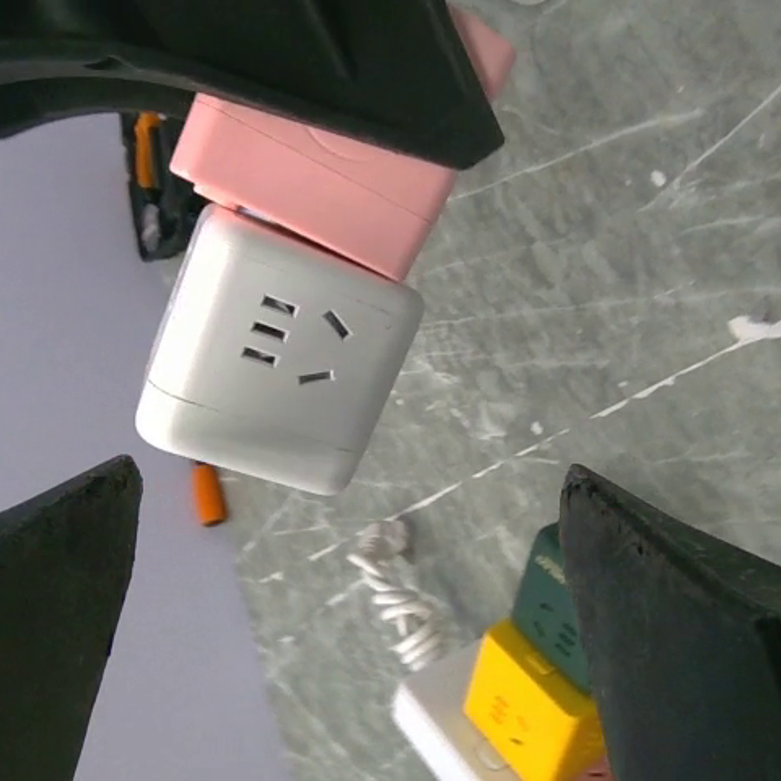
Would the tool's pointing direction hit within 3 cm of the white plug at (287, 326)?
yes

fingertips to the yellow cube at (526, 706) under 40 cm?
yes

Quick one: lateral offset from the jaws to the dark green cube at (545, 617)? [centimeters] Just the number. Use signs: + is right.
+8.2

The white plug at (287, 326): how far in front of the fingers, along the direction the hand points? [centimeters] Just the number.
3.4

